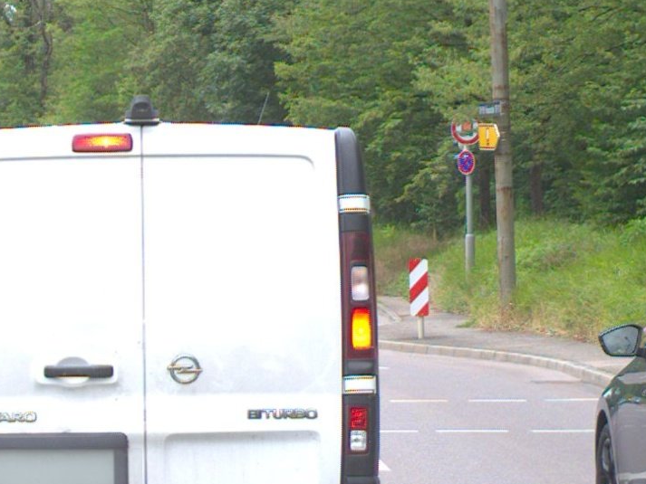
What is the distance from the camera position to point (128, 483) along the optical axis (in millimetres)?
11869

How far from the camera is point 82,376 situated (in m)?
11.8

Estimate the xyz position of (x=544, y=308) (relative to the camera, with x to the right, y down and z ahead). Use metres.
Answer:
(3.03, 0.92, 42.57)

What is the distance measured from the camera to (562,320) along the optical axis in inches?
1635

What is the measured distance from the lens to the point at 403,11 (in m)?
76.0

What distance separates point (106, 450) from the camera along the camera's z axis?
11.8m

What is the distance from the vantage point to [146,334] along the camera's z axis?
11878 mm

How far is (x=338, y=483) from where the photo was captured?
11937 millimetres

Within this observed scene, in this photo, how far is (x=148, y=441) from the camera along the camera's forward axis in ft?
38.7

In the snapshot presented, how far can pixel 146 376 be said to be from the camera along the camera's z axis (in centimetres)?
1187
